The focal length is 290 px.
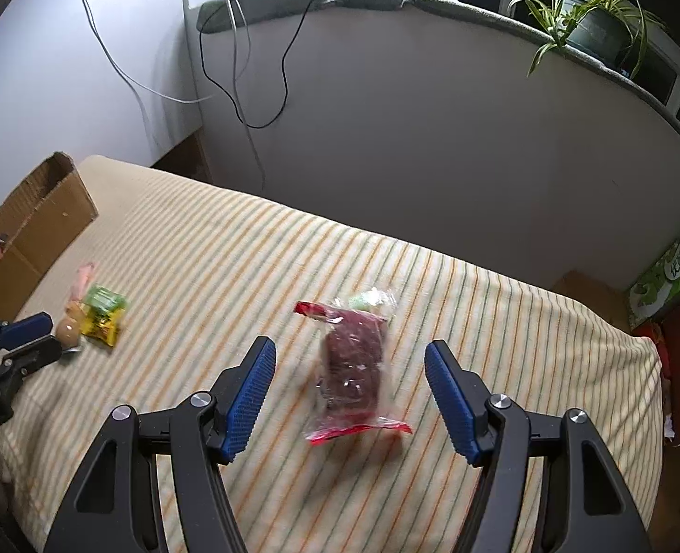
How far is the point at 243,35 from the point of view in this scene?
379 millimetres

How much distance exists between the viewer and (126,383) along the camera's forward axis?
0.140 meters

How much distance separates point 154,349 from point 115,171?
27.8 cm

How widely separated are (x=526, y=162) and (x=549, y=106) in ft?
0.388

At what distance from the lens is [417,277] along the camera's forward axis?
0.631 ft

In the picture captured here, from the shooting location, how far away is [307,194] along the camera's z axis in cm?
65.4

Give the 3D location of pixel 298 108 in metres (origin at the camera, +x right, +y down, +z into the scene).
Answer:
(-0.083, -0.326, 0.488)

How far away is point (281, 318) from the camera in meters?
0.175

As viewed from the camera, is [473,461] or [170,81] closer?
[473,461]

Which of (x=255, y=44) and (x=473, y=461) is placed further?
(x=255, y=44)

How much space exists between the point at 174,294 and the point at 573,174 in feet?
1.977

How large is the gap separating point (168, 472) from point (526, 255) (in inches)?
27.26

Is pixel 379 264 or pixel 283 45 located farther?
pixel 283 45

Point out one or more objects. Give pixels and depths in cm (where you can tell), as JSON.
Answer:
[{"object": "potted plant", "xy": [593, 26]}, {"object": "green carton", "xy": [667, 279]}, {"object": "striped cloth", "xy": [205, 255], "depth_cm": 20.1}]

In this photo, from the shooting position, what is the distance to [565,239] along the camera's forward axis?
0.472 m

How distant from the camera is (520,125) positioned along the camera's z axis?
35.6cm

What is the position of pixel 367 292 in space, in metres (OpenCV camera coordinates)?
(0.018, 0.010, 0.183)

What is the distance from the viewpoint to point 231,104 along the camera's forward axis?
520 mm
